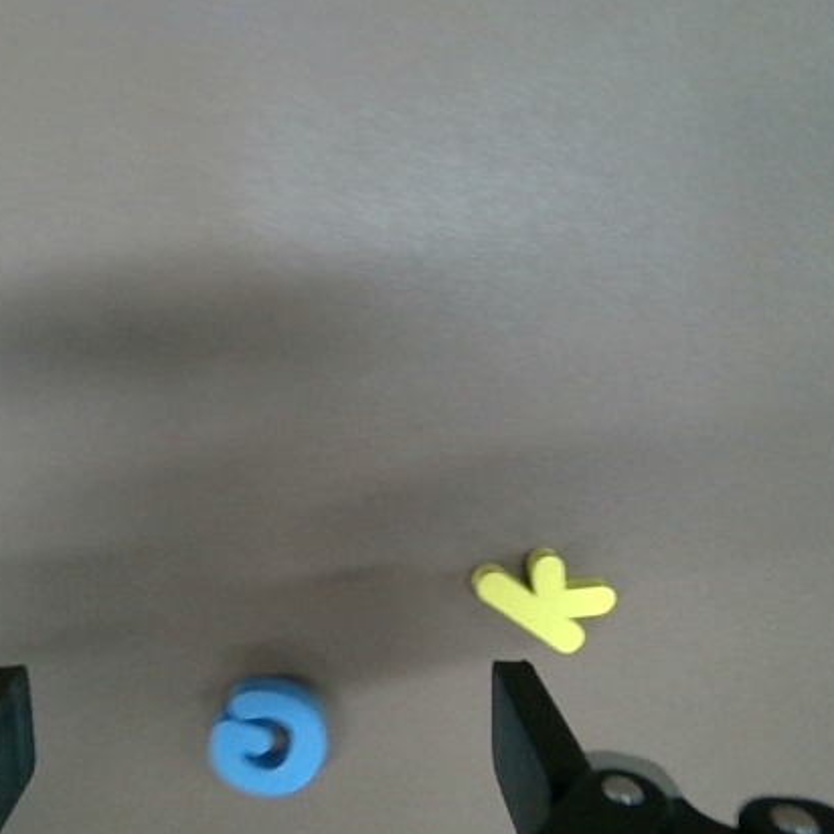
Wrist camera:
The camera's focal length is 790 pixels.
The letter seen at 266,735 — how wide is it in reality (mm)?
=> The letter seen at 266,735 has a width of 32 millimeters.
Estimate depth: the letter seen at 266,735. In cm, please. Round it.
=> The distance between the lens and the letter seen at 266,735 is 22 centimeters.
